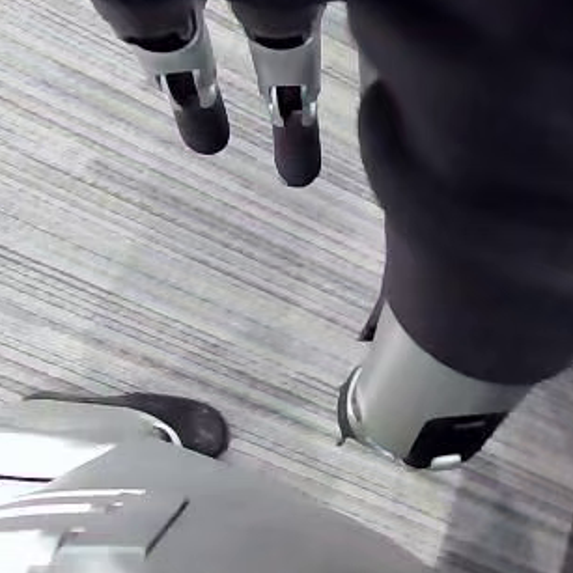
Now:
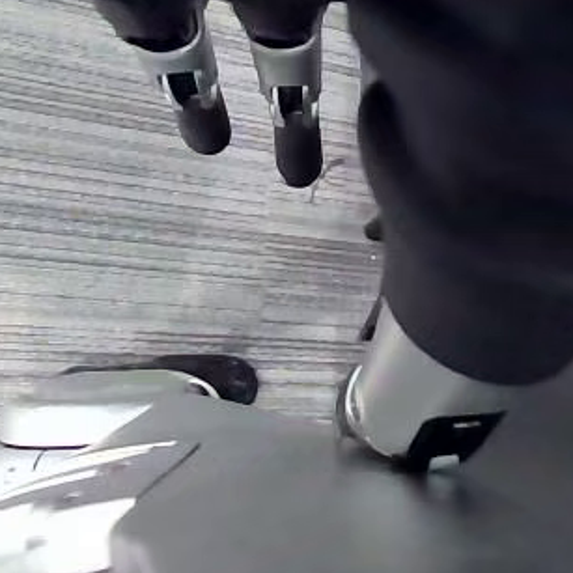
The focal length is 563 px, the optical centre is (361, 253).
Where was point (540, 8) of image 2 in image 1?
on the gripper
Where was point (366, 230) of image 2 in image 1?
hidden
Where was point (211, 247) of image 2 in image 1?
hidden
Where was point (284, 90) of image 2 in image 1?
on the gripper
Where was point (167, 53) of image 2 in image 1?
on the gripper
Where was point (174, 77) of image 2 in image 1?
on the gripper
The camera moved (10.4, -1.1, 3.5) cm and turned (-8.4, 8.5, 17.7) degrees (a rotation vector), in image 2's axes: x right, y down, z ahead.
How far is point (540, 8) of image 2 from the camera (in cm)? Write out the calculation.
In image 1: it moves with the camera, so can't triangulate
Depth ≈ 5.0 cm
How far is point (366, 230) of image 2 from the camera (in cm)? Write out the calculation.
In image 1: hidden, so can't triangulate
Depth ≈ 67.2 cm
